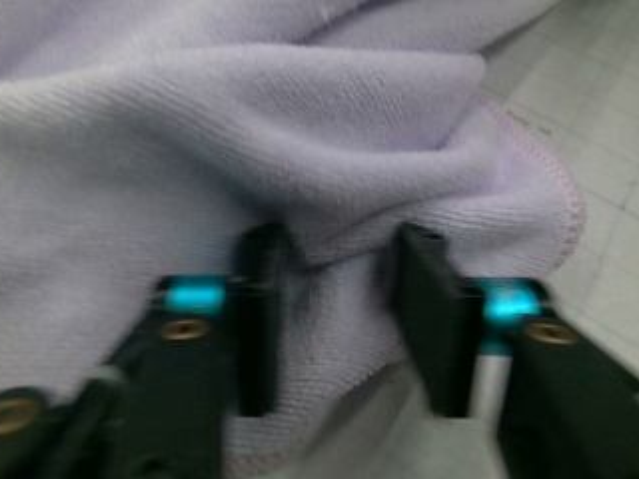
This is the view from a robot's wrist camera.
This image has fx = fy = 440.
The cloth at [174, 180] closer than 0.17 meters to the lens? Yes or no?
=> yes
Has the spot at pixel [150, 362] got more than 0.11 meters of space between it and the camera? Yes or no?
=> no
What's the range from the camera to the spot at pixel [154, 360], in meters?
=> 0.062 meters
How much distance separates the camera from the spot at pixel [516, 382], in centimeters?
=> 7.0 centimeters
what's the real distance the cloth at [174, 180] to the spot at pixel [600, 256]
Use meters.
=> 0.117 meters
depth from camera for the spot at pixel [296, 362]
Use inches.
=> 3.4 inches
